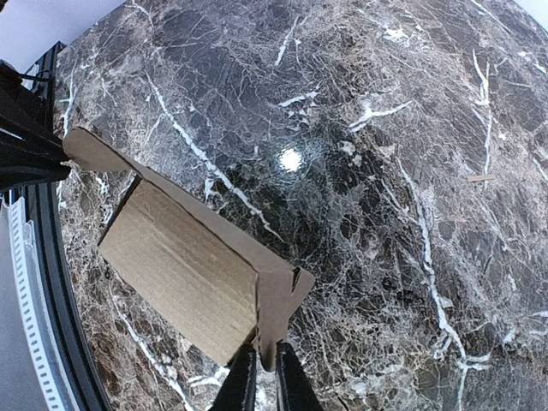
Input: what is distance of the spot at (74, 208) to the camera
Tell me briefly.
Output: It's about 30.7 cm away.
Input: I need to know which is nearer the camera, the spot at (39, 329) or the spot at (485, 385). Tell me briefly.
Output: The spot at (485, 385) is closer to the camera.
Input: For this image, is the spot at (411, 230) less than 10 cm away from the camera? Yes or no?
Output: No
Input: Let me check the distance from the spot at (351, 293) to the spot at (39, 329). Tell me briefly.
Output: Roughly 37.0 cm.
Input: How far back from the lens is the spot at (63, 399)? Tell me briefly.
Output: Roughly 24.3 cm from the viewpoint.
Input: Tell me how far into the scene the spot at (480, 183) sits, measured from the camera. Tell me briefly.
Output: It's about 21.1 cm away.
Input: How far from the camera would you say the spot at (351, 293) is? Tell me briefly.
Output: About 21.7 cm from the camera.
